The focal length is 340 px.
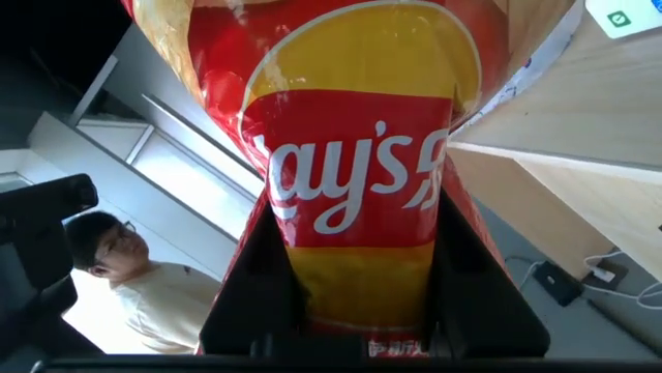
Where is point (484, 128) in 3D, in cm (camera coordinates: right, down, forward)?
(23.8, -8.5, 51.5)

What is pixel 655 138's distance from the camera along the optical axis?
24.0 cm

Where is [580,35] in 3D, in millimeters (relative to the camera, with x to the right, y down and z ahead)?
(319, -189, 425)

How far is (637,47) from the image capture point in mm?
318

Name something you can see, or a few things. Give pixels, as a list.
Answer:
- white scanner (626,16)

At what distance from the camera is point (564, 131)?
33.9 cm

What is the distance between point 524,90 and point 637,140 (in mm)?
244

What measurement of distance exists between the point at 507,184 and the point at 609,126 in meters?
1.127

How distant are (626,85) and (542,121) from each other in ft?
0.293

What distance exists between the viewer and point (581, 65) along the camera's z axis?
1.254 feet

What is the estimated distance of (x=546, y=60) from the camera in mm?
448

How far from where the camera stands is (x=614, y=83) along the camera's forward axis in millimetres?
314

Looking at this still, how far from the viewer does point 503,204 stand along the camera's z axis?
1407 mm

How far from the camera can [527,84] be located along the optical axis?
46.6cm
